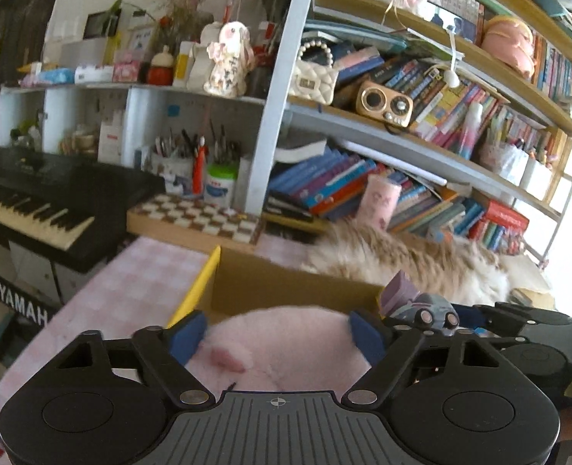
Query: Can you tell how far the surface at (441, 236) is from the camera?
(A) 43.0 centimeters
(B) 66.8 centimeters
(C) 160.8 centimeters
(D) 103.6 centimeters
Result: (B) 66.8 centimeters
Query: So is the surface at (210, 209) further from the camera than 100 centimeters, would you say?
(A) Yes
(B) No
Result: (B) No
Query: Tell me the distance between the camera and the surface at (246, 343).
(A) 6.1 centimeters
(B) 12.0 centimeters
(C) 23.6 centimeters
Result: (B) 12.0 centimeters
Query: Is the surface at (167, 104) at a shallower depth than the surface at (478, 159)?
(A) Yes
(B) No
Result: (B) No
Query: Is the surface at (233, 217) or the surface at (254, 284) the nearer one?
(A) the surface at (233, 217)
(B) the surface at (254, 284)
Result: (B) the surface at (254, 284)
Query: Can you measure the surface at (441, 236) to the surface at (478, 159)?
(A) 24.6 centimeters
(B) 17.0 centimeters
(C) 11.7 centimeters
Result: (A) 24.6 centimeters
